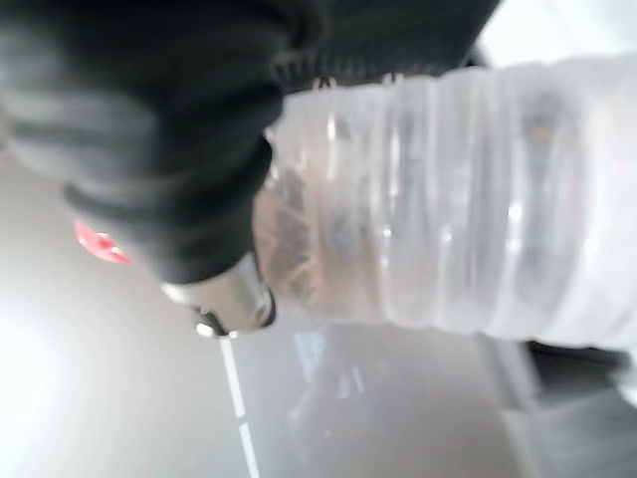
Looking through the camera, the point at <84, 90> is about 1.8 in away.
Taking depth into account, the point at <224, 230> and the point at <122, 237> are 0.8 in apart.
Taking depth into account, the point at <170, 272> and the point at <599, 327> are 5.1 in apart.
